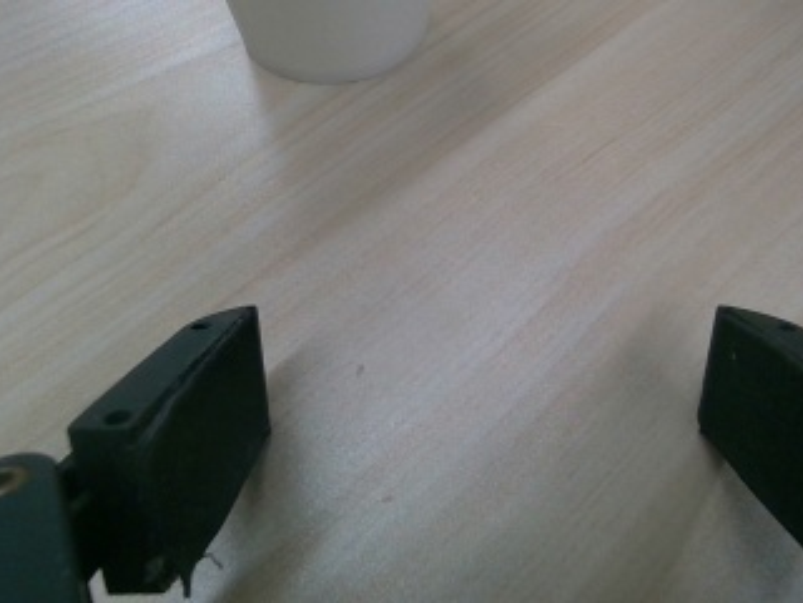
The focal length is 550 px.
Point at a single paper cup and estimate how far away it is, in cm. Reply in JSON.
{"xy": [329, 33], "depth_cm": 15.2}
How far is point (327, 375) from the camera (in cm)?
11.2
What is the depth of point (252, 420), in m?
0.089
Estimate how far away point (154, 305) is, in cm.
12.5
